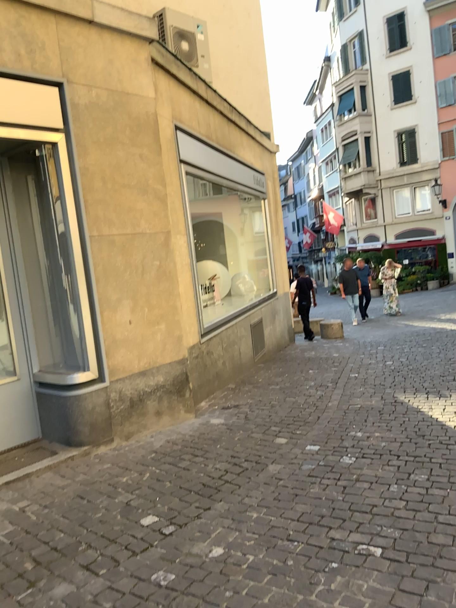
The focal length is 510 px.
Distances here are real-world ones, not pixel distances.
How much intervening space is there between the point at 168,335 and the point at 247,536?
7.71 ft

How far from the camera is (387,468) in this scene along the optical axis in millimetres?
3307

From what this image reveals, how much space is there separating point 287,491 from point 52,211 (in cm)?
289

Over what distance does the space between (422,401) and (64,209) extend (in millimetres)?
3684

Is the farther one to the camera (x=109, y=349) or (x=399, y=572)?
(x=109, y=349)

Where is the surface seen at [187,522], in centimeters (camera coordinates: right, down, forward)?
(-22, 123, 278)

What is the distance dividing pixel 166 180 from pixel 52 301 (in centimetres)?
150

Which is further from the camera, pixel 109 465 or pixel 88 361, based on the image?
pixel 88 361

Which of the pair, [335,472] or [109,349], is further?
[109,349]

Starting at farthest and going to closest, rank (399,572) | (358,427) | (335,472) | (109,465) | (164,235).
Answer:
(164,235), (358,427), (109,465), (335,472), (399,572)

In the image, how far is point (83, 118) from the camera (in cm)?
400

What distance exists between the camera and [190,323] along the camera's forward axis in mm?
4863

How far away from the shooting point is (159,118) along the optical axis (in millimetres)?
4680

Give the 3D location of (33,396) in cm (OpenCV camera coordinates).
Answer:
(-161, 82, 421)

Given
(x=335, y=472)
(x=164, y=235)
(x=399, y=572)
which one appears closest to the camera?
(x=399, y=572)

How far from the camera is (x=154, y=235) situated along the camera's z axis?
14.9 ft

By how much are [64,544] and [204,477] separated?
3.36 ft

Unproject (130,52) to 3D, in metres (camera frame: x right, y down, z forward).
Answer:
(-0.84, -2.13, 4.42)

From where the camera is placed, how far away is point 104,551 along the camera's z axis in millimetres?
2527

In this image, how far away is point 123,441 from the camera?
4176 mm

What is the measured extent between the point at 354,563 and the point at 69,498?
1.80 metres

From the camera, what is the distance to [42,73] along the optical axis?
3.75 meters

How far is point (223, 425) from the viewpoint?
4.50 metres
